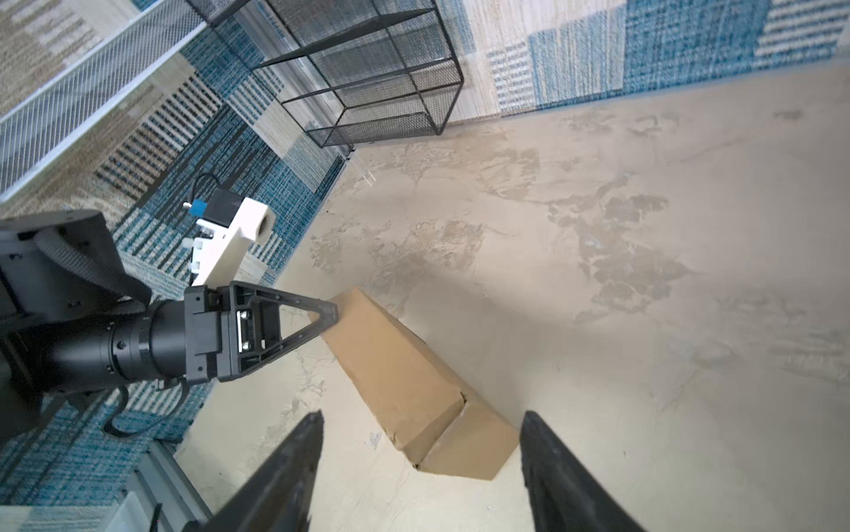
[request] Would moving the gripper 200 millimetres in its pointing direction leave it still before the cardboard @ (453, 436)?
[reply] No.
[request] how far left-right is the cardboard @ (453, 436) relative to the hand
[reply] Right: 22 millimetres.
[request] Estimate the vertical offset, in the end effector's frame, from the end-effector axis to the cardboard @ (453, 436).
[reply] Down: 90 millimetres.
